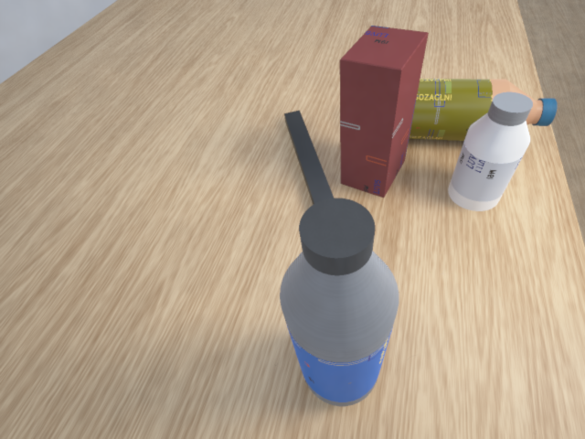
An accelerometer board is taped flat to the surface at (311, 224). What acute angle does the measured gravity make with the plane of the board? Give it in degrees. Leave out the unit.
90

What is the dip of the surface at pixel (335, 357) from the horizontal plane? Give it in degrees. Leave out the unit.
90

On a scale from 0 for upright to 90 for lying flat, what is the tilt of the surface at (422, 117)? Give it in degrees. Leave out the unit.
19

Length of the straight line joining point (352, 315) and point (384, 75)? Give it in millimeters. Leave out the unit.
208

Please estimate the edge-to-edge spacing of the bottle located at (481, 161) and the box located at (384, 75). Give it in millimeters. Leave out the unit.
57

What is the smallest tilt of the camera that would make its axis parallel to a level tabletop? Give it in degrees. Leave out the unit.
51

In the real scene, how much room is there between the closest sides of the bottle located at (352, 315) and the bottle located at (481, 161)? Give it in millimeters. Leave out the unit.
178

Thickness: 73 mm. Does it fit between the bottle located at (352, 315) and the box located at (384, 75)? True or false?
True.

